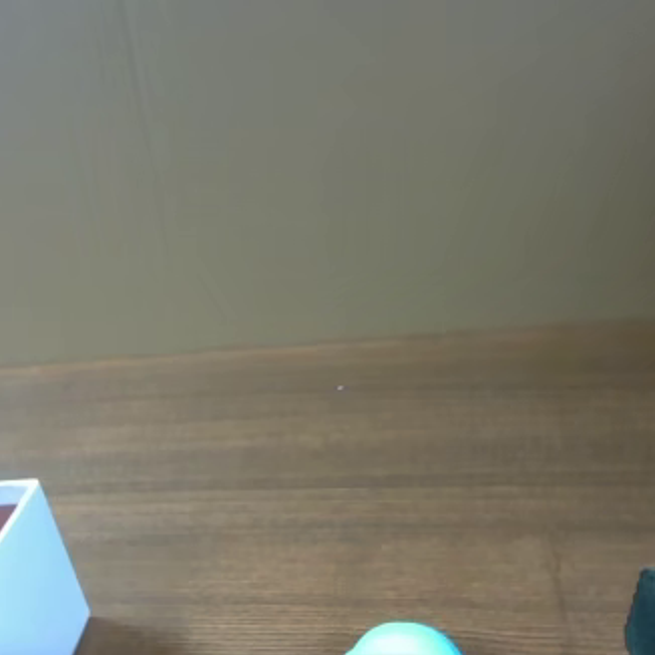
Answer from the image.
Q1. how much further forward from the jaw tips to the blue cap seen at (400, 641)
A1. approximately 11.6 cm

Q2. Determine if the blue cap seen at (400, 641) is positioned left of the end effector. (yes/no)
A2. no

